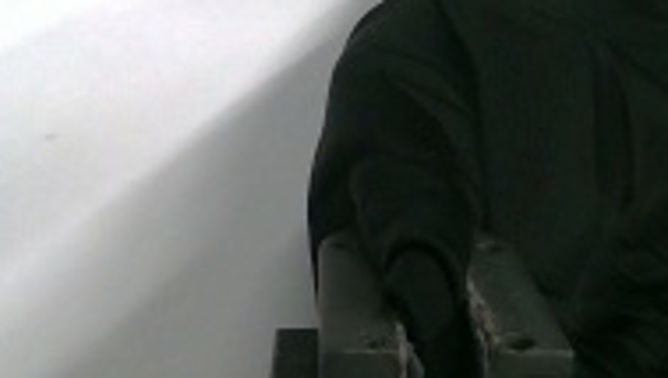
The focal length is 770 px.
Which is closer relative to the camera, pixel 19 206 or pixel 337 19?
pixel 19 206

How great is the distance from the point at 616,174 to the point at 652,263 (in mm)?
23

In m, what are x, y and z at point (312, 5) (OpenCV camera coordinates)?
(-0.006, -0.050, 0.215)

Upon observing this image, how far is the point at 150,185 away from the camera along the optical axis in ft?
0.539

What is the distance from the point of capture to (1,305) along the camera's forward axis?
5.41 inches

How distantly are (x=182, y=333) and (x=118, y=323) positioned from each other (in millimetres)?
12

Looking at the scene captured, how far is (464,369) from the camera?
0.083 m

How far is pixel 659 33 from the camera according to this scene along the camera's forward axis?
0.681ft

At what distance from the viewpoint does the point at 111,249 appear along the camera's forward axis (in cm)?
15.2

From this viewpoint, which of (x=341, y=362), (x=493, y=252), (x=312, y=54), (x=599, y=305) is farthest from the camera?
(x=312, y=54)

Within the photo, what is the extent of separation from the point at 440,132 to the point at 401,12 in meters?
0.041

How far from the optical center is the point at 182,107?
0.588ft

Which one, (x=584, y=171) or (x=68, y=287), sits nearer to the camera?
(x=68, y=287)

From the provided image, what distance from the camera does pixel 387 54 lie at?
0.494ft

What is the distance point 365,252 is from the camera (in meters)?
0.100

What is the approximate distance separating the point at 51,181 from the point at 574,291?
0.114 meters

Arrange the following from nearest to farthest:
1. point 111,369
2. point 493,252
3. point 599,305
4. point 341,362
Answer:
point 341,362 → point 493,252 → point 111,369 → point 599,305

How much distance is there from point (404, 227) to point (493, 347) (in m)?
0.023

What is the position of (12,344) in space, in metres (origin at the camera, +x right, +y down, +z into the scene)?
(-0.056, 0.027, 0.134)

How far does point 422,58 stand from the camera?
15.6 centimetres

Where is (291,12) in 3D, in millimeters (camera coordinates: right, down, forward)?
(-11, -47, 211)

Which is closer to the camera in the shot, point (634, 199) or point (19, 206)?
point (19, 206)

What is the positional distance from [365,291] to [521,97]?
101 millimetres
